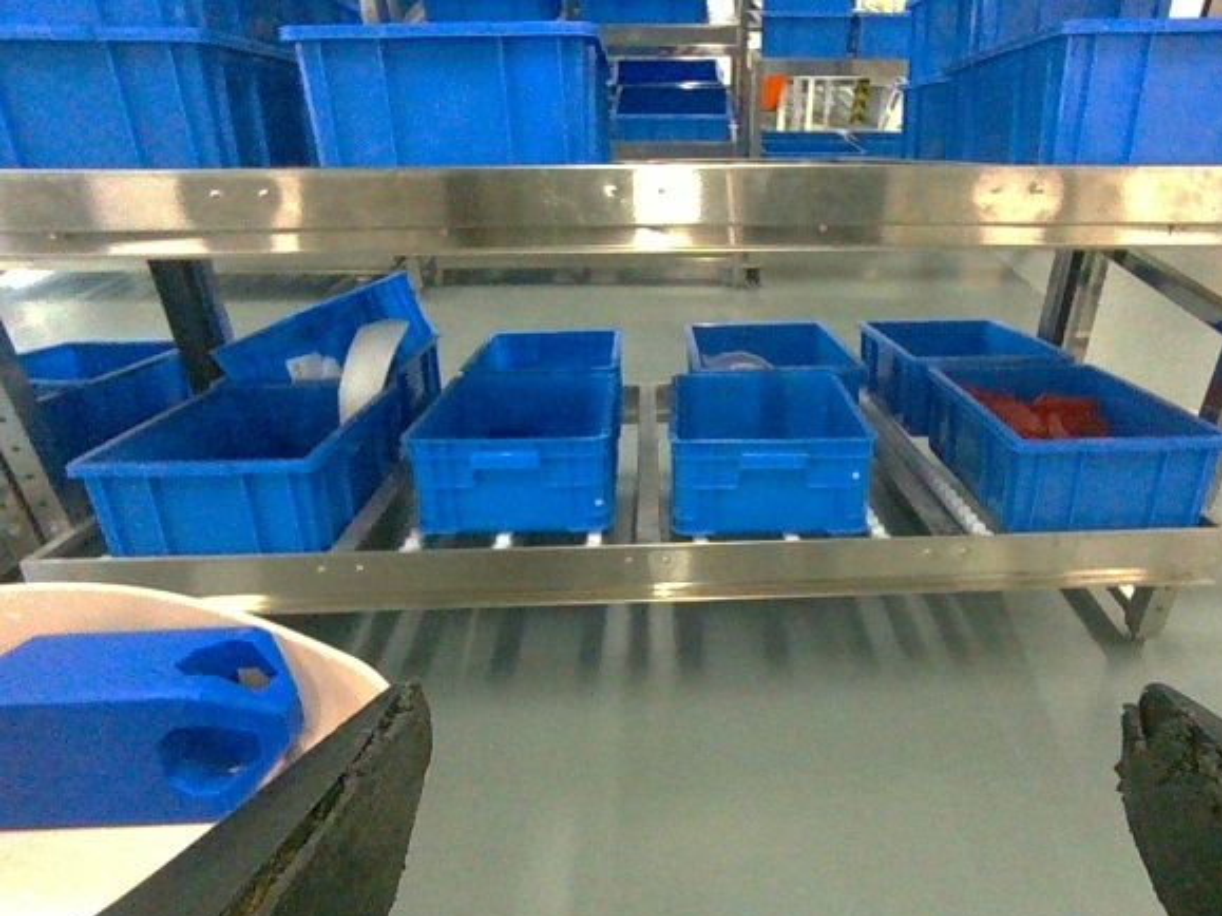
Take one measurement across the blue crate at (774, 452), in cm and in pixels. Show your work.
Actual size ≈ 30.4 cm
Opposite edges: (672, 452), (870, 452)
Apparent size = 870 - 672 = 198 px
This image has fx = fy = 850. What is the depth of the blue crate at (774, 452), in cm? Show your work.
Depth = focal length · actual size / apparent size = 850 · 30.4 / 198 = 130.5 cm
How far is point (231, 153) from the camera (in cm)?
101.0
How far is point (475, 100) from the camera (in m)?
0.970
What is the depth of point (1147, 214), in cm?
105.0
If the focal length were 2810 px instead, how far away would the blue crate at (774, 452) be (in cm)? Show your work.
Depth = focal length · actual size / apparent size = 2810 · 30.4 / 198 = 431.4 cm
